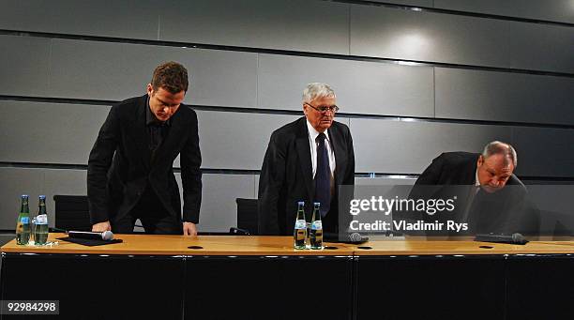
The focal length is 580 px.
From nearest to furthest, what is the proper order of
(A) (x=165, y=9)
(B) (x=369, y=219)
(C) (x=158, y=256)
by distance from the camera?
(C) (x=158, y=256)
(B) (x=369, y=219)
(A) (x=165, y=9)

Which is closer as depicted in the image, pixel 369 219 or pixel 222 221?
pixel 369 219

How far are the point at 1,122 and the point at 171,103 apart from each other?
6.41 feet

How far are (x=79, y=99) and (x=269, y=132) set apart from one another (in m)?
1.42

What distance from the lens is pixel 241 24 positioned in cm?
448

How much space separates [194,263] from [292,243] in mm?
557

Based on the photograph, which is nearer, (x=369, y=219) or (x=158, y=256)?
(x=158, y=256)

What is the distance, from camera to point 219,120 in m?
4.43

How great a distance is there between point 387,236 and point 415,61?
2438mm

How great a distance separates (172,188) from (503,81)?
3196 millimetres

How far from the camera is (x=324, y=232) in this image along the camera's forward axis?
318 cm

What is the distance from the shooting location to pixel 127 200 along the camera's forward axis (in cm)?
294

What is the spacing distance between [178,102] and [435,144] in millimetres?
2677

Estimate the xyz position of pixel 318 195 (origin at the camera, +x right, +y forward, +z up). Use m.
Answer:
(0.17, 3.22, -0.20)

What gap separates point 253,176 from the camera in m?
4.49

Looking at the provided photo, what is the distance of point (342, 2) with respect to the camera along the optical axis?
4.67 m

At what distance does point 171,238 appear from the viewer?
105 inches

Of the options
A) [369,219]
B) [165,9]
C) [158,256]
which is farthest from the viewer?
[165,9]

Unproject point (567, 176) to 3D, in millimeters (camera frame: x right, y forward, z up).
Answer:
(2456, 5074, -148)

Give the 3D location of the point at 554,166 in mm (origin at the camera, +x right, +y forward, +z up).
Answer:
(2330, 5051, -57)

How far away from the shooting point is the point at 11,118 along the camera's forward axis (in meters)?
4.09

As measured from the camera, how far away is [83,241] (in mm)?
2346

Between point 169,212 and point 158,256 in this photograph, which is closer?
point 158,256
